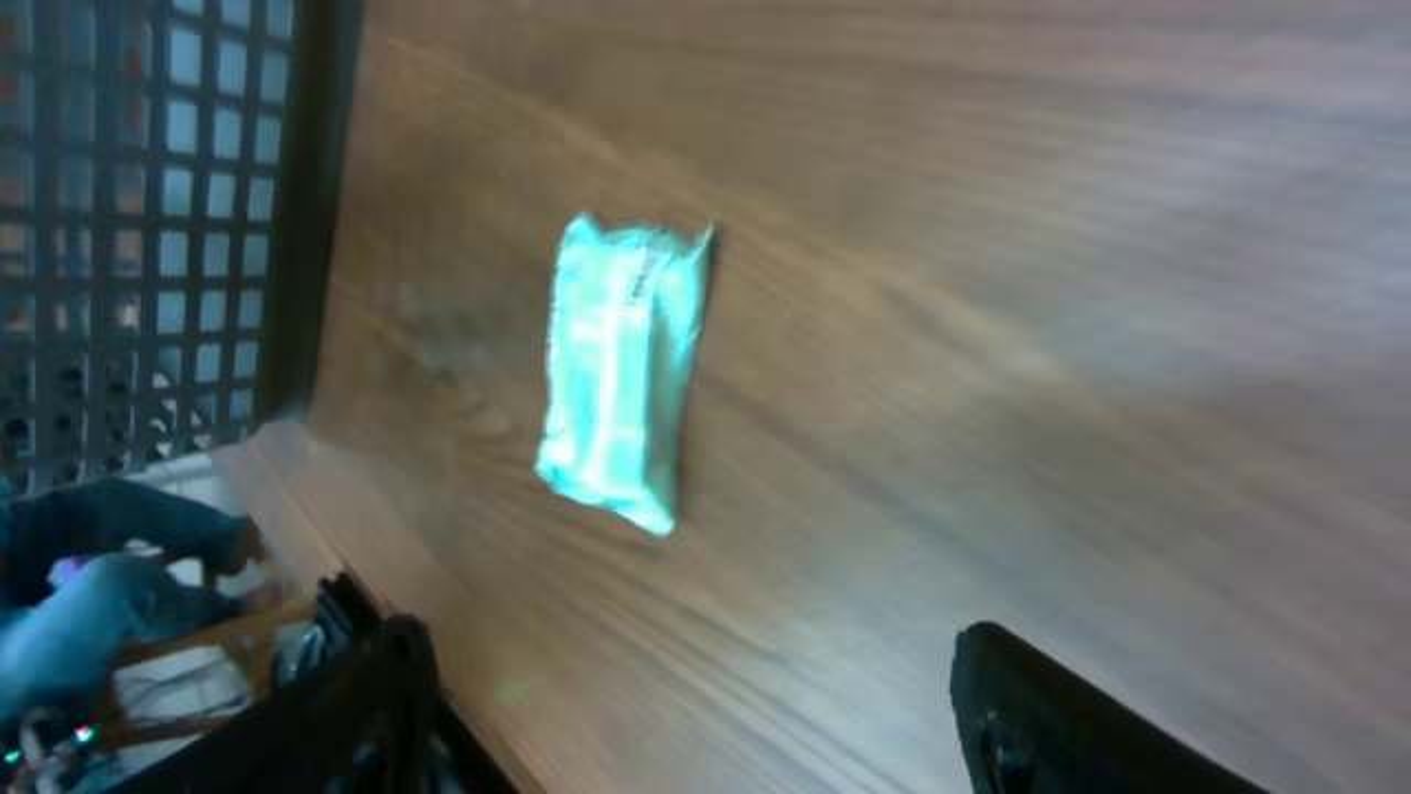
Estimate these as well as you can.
breadth of the green packet (mm) = 66
physical length of the green packet (mm) = 127
range to the green packet (mm) = 304
